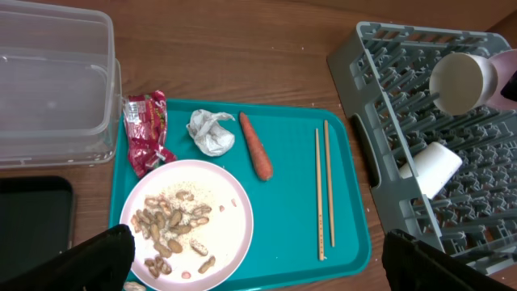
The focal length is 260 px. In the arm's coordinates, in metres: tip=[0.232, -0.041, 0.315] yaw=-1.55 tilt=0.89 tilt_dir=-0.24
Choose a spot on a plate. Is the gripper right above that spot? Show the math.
Plate: pixel (195, 172)
Spot straight below the gripper: (190, 250)
Gap right in the image ≈ -0.005 m
Gap up in the image ≈ 0.112 m
Image right, in the arm's axes = (cos(yaw), sin(yaw)) = (cos(-1.55), sin(-1.55)) = (0.021, -1.000)
Image up, in the arm's axes = (-sin(yaw), cos(yaw)) = (1.000, 0.021)
Move = gap right · image right + gap up · image up = -0.005 · (0.021, -1.000) + 0.112 · (1.000, 0.021) = (0.112, 0.007) m
Target = tip + move = (0.232, -0.041) + (0.112, 0.007) = (0.344, -0.034) m
Length of the move = √(0.112² + 0.007²) = 0.112 m
Lined up (within 0.02 m)? 0.112 ≥ 0.02, so no
